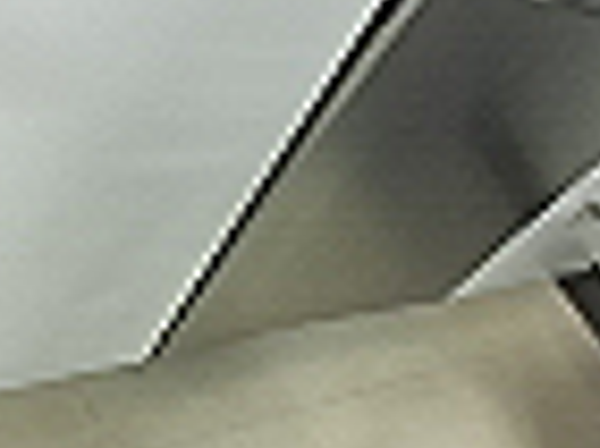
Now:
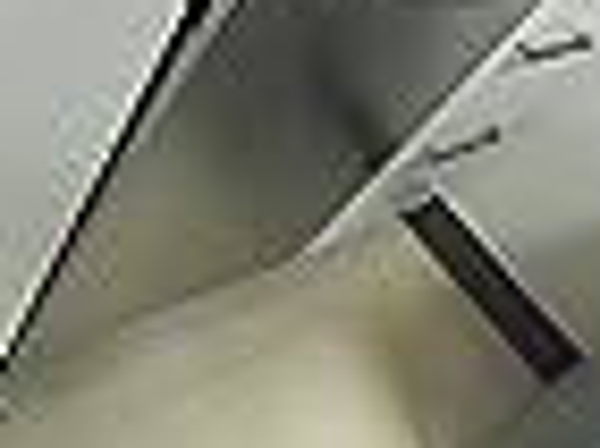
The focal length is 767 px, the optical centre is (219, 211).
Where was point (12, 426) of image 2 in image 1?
[163, 402]
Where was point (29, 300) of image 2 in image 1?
[201, 272]
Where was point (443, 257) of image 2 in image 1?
[598, 328]
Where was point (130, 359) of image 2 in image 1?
[274, 365]
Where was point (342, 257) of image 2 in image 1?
[492, 311]
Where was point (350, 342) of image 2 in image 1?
[491, 392]
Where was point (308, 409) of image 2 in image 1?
[441, 447]
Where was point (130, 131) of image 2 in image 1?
[318, 115]
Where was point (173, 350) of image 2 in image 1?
[315, 365]
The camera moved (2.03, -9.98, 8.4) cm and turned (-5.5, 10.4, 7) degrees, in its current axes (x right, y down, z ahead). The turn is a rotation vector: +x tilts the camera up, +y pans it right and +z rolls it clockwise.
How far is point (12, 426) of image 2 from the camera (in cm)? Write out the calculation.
In image 1: (163, 402)
Lens distortion: small
Without the rotation = (163, 402) rotated by (5.5, -10.4, -7) degrees = (42, 343)
Disparity in y = 343 - 426 = -83 px
Pixels from centre = 343 - 211 = 132 px
Depth = (focal length * move down - pixels from centre * move ahead) / disparity = (767 * (-9.98) - 132 * 8.4) / (-83) = (-7654.66 - 1108.8) / (-83) = -8763.46 / (-83) = 105.6 cm
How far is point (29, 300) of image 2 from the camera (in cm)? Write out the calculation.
In image 1: (201, 272)
Lens distortion: small
Without the rotation = (201, 272) rotated by (5.5, -10.4, -7) degrees = (63, 209)
Disparity in y = 209 - 300 = -91 px
Pixels from centre = 209 - 211 = -2 px
Depth = (focal length * move down - pixels from centre * move ahead) / disparity = (767 * (-9.98) - (-2) * 8.4) / (-91) = (-7654.66 - (-16.8)) / (-91) = -7637.86 / (-91) = 83.9 cm
